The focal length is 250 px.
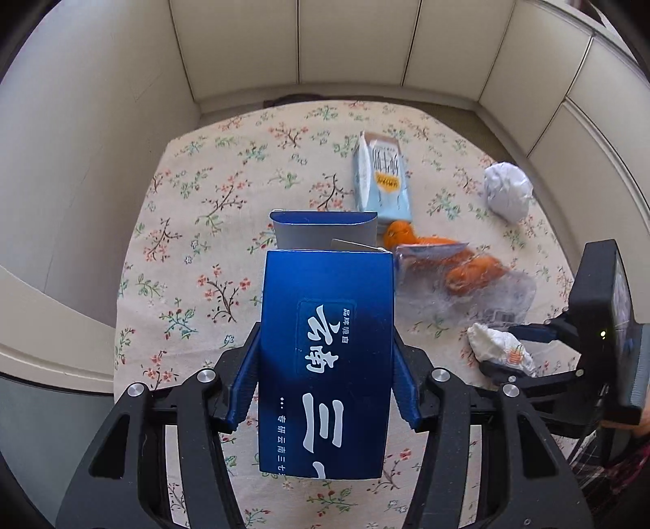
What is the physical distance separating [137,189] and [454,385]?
0.615 metres

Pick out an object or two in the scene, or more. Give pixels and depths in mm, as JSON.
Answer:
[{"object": "blue box", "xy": [325, 358], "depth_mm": 96}]

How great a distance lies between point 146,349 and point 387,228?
0.847ft

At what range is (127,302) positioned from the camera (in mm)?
206

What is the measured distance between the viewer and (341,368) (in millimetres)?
94

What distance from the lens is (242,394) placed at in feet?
0.250

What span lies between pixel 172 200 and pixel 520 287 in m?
0.406

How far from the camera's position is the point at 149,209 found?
260 mm

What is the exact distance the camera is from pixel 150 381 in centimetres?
17.5

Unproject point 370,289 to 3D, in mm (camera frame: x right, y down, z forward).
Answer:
(18, 9, 101)

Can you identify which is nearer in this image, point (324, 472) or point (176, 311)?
point (324, 472)

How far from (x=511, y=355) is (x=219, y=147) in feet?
1.367

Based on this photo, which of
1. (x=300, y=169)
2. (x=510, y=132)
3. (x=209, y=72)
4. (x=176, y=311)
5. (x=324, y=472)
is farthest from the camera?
(x=510, y=132)

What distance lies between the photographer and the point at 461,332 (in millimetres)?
209

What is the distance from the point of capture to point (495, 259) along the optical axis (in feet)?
0.657

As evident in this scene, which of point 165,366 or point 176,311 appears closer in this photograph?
point 165,366

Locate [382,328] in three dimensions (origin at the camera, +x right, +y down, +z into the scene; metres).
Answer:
(0.023, 0.025, 0.098)

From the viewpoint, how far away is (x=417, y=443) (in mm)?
166
